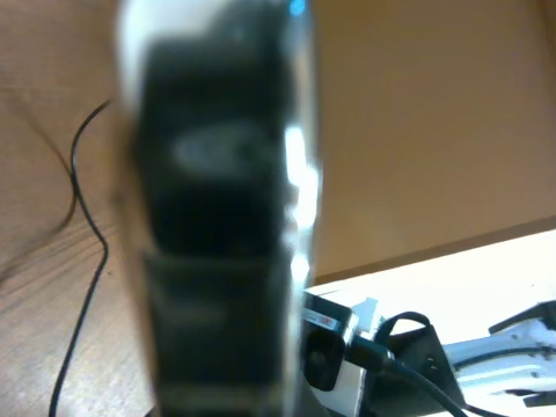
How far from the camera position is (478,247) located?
37.08 inches

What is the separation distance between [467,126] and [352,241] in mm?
376

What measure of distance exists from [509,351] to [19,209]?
1.506 feet

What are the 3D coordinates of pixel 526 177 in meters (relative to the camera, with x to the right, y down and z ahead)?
(0.571, -0.071, 0.906)

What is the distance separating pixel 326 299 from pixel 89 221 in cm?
28.7

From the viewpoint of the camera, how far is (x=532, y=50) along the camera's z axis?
84.2cm

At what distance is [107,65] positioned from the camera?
0.527m

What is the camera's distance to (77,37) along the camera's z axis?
476mm

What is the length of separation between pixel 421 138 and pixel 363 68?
0.211 m

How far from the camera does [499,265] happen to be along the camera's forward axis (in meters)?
2.561

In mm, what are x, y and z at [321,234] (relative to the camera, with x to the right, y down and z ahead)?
(111, 68, 993)

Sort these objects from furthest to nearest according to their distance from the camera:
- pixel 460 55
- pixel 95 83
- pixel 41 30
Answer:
pixel 460 55 > pixel 95 83 > pixel 41 30

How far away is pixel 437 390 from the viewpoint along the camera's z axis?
252 millimetres

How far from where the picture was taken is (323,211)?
0.974 meters

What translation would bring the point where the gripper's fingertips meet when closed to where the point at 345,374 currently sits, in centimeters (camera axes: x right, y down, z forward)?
(4.4, 5.4, 10.6)

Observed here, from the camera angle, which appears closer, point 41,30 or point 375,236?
point 41,30

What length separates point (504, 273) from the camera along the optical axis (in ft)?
8.433

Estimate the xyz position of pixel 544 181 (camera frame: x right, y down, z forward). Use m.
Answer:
(0.611, -0.062, 0.904)

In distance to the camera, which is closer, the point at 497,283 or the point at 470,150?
the point at 470,150

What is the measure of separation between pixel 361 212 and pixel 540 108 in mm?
445

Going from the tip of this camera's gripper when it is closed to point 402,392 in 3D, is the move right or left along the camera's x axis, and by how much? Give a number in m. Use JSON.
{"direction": "right", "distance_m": 0.091}

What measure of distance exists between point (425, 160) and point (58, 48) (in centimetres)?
78.4

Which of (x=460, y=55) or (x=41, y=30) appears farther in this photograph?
(x=460, y=55)

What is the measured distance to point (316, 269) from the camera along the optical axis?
1019 millimetres

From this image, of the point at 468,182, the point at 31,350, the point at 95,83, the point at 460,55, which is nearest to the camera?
the point at 31,350

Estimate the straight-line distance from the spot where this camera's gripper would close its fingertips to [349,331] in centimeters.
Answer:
11.3

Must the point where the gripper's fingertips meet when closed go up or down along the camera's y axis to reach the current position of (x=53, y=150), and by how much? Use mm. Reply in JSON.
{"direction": "up", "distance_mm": 94}
